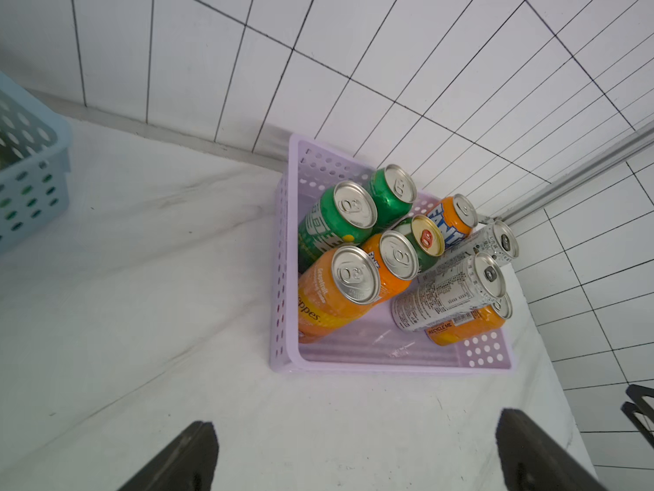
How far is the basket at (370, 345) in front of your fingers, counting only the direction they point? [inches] Around 9.3 inches to go.
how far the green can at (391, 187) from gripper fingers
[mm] 296 millimetres in a straight line.
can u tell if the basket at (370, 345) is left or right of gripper Going by the photo, right.
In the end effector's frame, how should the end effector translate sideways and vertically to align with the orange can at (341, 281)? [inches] You'd move 0.1 inches right and 1.6 inches down.
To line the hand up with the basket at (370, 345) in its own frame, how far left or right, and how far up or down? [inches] The gripper should go 1.6 inches right and 6.9 inches down.
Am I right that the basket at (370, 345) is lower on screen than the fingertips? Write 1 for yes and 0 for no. 0.
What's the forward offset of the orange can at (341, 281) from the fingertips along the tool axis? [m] Approx. 0.159 metres.
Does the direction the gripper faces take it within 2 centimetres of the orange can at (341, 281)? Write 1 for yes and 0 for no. 0
